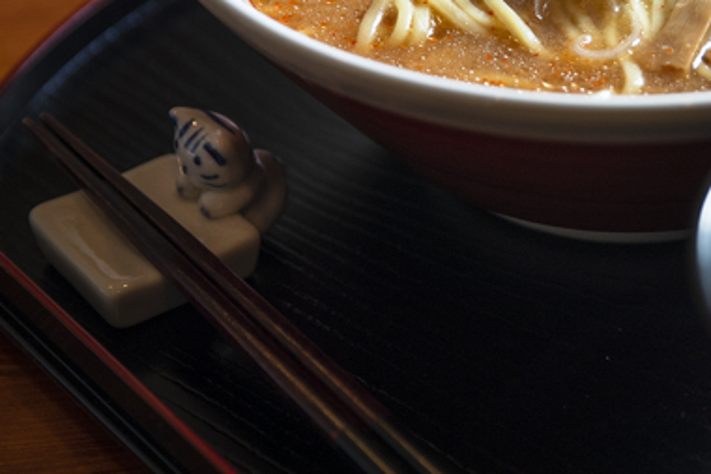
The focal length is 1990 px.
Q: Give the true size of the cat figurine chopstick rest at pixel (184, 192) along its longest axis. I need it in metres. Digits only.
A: 0.048
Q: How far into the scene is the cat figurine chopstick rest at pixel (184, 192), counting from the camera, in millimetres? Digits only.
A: 403
